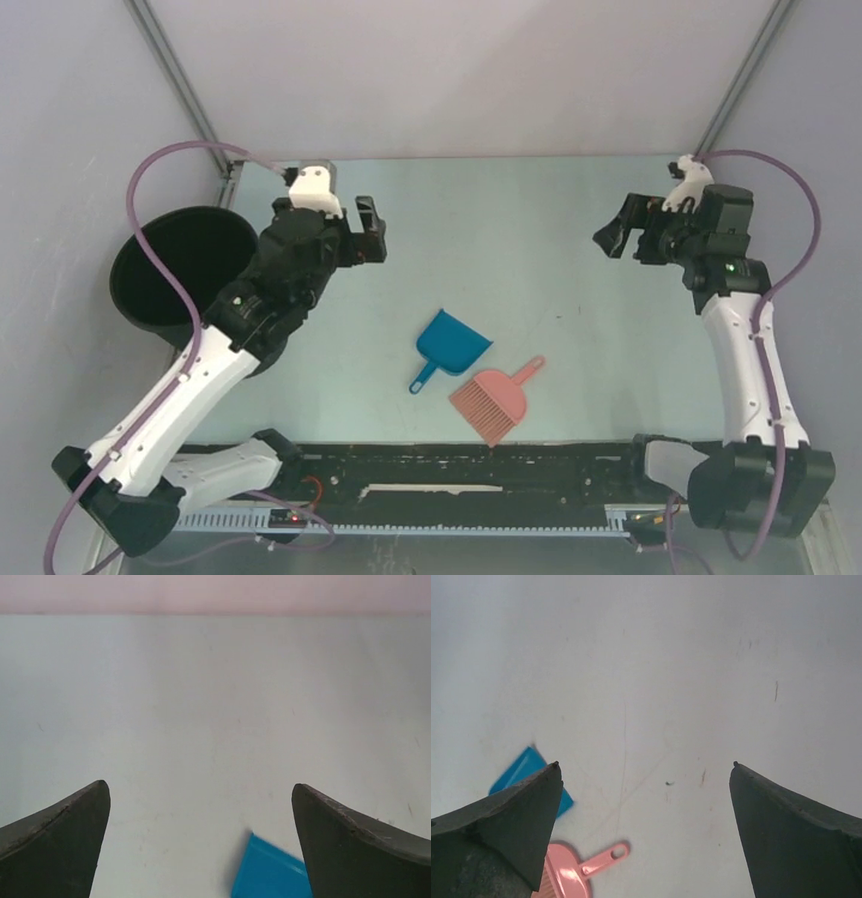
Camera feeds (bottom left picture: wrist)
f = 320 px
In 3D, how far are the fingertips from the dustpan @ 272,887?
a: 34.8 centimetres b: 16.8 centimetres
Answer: a
